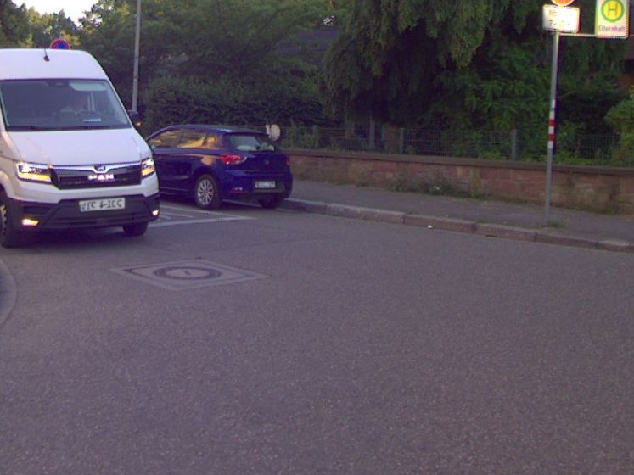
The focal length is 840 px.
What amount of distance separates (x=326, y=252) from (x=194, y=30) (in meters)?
18.6

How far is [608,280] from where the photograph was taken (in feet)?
29.2

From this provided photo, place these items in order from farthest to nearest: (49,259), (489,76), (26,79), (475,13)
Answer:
1. (489,76)
2. (475,13)
3. (26,79)
4. (49,259)

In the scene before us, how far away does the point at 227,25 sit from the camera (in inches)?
997

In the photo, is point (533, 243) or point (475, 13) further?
point (475, 13)

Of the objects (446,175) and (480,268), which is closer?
(480,268)

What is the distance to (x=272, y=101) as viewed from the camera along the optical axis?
86.4 feet

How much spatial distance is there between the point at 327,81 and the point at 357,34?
206cm

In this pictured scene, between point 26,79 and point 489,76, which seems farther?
point 489,76

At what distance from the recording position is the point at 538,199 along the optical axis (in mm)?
15645

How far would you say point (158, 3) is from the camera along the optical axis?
27312 millimetres

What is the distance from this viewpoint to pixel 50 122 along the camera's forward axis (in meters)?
10.2

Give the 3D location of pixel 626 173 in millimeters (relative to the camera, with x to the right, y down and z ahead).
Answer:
(4651, -1034, 14582)

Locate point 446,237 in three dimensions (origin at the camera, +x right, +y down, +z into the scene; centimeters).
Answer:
(158, -3, 1164)

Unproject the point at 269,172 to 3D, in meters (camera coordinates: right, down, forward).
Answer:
(-0.80, -1.05, 14.59)

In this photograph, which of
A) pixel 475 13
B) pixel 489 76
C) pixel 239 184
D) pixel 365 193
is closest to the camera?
pixel 239 184

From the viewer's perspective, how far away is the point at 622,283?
28.7 ft

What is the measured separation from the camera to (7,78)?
10.4 meters

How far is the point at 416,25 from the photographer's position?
19160 mm

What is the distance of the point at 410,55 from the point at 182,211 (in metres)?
7.74

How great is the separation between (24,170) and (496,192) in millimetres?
9321

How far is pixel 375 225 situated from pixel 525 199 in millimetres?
4107

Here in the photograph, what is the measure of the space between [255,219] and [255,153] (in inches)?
73.7
